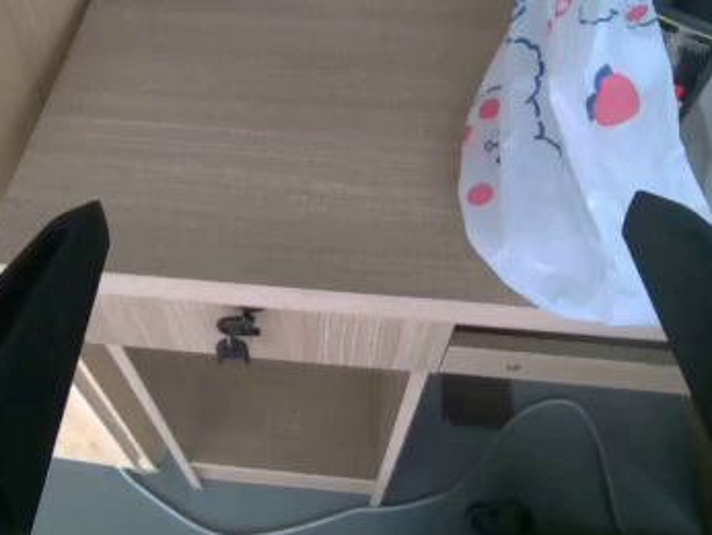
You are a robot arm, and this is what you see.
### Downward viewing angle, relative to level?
57°

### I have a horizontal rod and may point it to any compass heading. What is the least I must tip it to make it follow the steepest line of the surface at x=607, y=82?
54°

